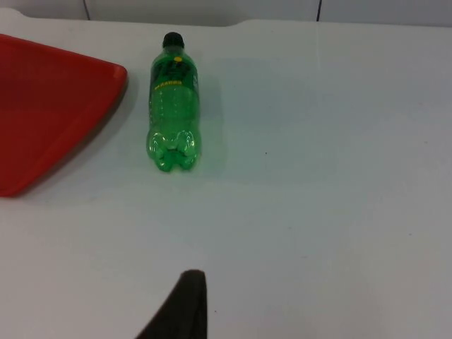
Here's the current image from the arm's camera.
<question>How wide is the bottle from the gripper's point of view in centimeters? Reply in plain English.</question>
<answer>The bottle is approximately 6.0cm in width.</answer>
